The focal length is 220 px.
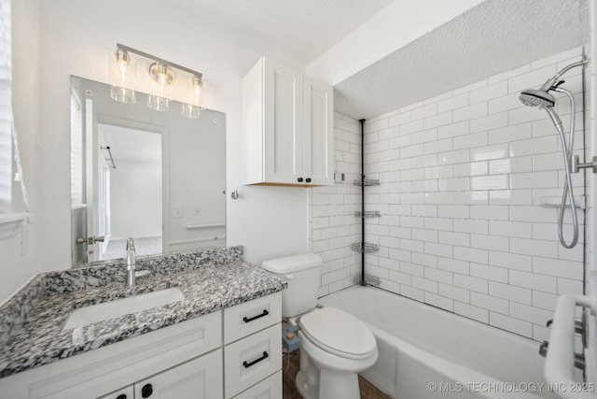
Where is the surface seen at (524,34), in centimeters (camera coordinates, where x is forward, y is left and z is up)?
(118, -122, 89)

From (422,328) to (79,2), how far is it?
3054mm

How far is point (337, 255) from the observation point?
2.17 m

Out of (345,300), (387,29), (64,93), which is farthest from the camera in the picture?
(345,300)

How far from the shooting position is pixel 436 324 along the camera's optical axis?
176 cm

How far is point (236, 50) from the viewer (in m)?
1.58

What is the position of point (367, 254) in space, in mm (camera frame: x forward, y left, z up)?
(2332, -741, -587)

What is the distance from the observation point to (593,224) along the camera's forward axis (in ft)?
1.98

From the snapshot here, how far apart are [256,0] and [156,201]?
53.4 inches

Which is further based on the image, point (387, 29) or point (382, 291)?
point (382, 291)

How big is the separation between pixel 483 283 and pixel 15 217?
2516 millimetres

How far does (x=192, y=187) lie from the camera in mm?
1426

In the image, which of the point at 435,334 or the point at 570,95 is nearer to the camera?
the point at 570,95

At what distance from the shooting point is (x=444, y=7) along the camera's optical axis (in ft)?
3.71

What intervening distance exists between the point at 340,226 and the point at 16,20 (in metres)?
2.23

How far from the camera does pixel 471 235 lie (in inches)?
64.9

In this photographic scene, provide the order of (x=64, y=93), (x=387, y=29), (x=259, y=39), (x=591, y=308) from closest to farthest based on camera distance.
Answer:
(x=591, y=308) → (x=64, y=93) → (x=387, y=29) → (x=259, y=39)

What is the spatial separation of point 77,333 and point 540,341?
7.79ft

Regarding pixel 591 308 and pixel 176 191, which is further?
pixel 176 191

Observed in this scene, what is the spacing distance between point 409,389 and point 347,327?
487 mm

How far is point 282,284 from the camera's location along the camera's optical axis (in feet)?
3.75

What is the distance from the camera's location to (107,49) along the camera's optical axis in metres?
1.16

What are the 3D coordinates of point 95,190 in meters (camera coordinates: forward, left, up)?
(1.15, 1.07, 0.05)
